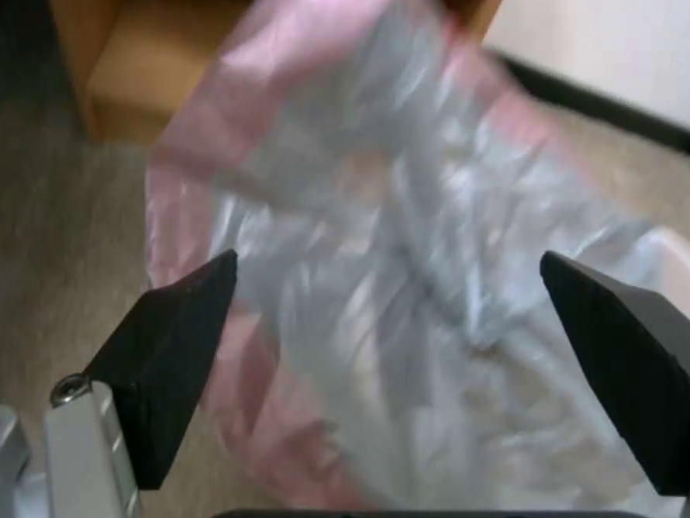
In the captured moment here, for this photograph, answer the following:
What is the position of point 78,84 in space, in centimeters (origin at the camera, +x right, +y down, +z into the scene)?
(-28.0, -13.8, 40.3)

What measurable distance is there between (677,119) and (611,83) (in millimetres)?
183

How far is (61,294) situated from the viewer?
0.39m

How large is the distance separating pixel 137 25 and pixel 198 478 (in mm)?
402

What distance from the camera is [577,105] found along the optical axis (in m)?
0.78

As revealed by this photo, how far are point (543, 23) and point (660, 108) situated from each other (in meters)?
0.33

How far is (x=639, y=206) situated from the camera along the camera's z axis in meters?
0.75

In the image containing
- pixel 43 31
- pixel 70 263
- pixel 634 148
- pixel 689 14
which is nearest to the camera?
pixel 70 263

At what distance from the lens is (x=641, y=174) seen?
786 mm

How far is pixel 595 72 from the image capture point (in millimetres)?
730

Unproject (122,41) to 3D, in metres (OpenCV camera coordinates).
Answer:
(-0.262, -0.192, 0.449)

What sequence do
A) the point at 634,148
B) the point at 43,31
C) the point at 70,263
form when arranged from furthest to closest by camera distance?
the point at 634,148, the point at 43,31, the point at 70,263

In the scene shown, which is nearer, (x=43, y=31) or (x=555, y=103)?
(x=43, y=31)

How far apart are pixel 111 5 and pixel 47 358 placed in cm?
30.0

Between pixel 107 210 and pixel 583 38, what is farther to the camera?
pixel 583 38

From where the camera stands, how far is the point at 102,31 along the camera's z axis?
42.8 centimetres

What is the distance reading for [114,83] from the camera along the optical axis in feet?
1.40

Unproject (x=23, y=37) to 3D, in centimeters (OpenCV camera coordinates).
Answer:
(-40.4, -20.9, 48.4)

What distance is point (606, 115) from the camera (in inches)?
31.01

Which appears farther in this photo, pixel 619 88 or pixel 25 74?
pixel 619 88

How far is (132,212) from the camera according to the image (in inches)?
17.52

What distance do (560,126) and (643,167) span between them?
20.9 centimetres

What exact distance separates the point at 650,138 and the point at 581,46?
276 mm
